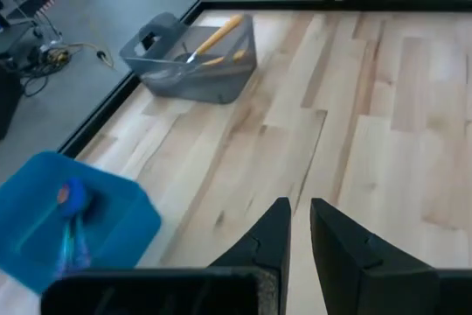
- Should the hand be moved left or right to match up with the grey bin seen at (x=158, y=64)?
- The answer is left.
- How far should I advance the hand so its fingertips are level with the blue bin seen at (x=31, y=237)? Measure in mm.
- About 208 mm along the axis.
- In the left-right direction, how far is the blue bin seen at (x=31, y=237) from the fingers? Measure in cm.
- Something like 32.4 cm to the left.
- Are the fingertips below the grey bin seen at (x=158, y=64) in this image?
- Yes.
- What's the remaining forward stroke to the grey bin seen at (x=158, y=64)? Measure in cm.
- 36.4 cm ahead.
